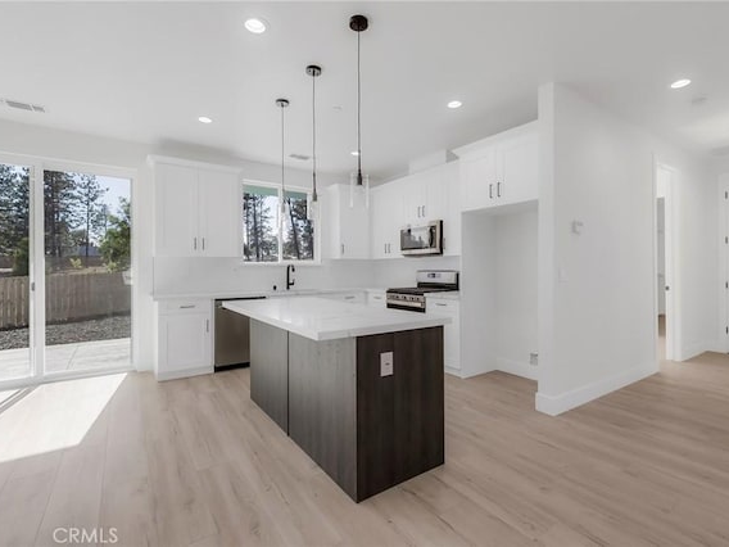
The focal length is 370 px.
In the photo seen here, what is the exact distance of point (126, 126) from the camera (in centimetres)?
405

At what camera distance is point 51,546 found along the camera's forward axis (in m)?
1.72

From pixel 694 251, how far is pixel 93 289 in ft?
25.4

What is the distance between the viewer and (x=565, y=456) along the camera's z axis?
2.43 metres

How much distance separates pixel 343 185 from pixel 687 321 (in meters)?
5.15

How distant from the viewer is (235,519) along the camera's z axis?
6.16 feet

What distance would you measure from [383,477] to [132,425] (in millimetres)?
2177

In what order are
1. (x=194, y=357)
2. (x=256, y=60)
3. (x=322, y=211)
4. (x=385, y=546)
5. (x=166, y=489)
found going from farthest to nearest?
(x=322, y=211), (x=194, y=357), (x=256, y=60), (x=166, y=489), (x=385, y=546)

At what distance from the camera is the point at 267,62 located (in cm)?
278

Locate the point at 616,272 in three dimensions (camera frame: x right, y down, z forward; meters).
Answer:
(2.56, -0.01, 3.69)

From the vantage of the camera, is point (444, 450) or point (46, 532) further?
point (444, 450)

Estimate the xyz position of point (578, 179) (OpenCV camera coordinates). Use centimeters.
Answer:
(192, -85, 326)

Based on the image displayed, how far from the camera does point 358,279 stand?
6.36 meters

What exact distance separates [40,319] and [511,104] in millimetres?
5448

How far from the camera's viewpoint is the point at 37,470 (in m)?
2.36

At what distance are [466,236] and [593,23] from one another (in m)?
2.24

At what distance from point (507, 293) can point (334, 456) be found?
3035 millimetres

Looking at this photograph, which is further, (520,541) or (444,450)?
(444,450)

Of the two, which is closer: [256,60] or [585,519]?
[585,519]

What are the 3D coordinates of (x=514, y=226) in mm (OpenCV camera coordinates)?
(1764, -553, 4304)

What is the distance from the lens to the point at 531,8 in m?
2.18

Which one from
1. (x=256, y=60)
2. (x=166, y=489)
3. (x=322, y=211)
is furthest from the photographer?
(x=322, y=211)

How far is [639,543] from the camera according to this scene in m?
1.64
